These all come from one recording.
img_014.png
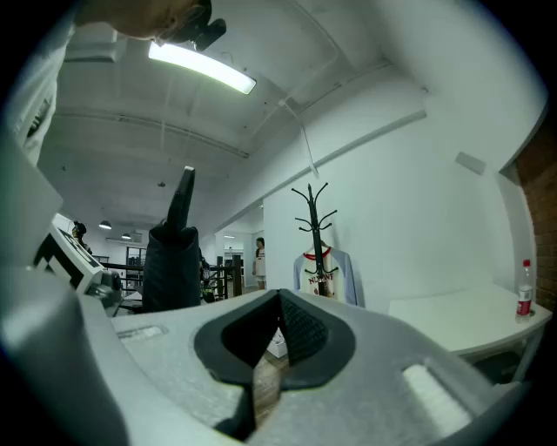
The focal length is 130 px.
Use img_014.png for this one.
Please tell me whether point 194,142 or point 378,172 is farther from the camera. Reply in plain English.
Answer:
Between point 194,142 and point 378,172, the one lying at greater depth is point 194,142.
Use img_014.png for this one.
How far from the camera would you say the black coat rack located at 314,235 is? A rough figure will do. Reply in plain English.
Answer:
In camera coordinates, the black coat rack located at 314,235 has a depth of 985mm.
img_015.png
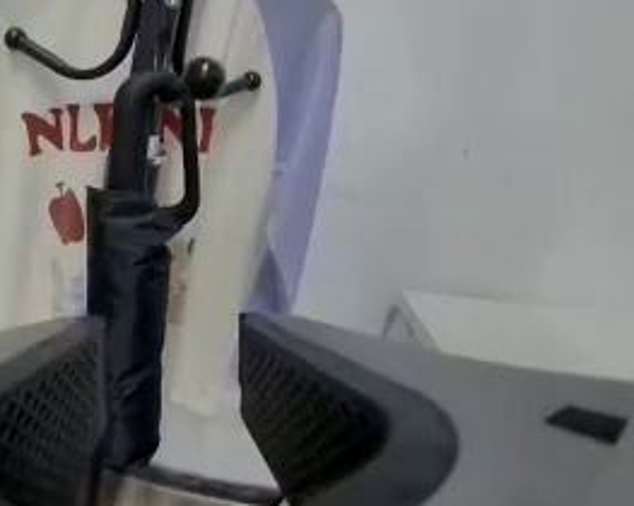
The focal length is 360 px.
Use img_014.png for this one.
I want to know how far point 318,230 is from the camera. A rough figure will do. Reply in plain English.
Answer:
The camera depth at point 318,230 is 984mm.
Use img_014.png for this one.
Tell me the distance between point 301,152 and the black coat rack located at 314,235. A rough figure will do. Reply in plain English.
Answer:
The distance separating point 301,152 and the black coat rack located at 314,235 is roughly 1181mm.
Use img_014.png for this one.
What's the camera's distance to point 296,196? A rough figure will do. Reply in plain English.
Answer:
Point 296,196 has a depth from the camera of 1647mm.
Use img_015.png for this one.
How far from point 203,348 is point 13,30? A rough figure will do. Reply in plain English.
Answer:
The Euclidean distance from point 13,30 to point 203,348 measures 465mm.
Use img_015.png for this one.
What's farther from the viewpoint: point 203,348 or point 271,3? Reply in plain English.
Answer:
From the camera's viewpoint, the farther of point 203,348 and point 271,3 is point 203,348.
